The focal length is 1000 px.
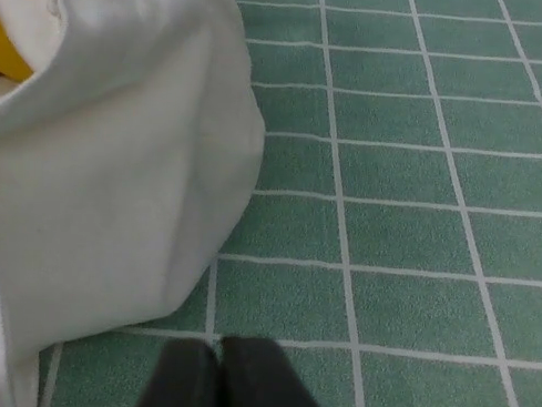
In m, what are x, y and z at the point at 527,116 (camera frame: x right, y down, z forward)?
(0.107, -0.037, 0.438)

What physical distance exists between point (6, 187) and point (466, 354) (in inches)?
6.39

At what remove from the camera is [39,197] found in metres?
0.24

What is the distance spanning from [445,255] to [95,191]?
150mm

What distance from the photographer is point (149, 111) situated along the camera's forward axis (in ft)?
0.84

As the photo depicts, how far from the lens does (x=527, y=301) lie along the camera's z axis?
1.147 feet

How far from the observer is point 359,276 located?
13.58 inches

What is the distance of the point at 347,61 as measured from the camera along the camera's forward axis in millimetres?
451

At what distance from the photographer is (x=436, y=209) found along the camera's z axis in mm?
380

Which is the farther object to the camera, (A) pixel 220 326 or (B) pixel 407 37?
(B) pixel 407 37

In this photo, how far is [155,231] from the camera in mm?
278

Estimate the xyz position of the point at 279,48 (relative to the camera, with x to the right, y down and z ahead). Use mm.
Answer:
(4, -70, 451)

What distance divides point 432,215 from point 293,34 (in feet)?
0.42

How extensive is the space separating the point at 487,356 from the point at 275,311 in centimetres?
6.7

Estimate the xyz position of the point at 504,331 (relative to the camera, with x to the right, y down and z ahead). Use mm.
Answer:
(75, 41, 338)

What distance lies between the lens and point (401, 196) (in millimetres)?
382

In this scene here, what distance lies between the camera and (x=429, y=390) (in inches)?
12.30

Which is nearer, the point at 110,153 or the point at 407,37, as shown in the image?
the point at 110,153

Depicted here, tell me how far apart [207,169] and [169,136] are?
0.04m

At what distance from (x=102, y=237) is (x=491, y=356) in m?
0.14
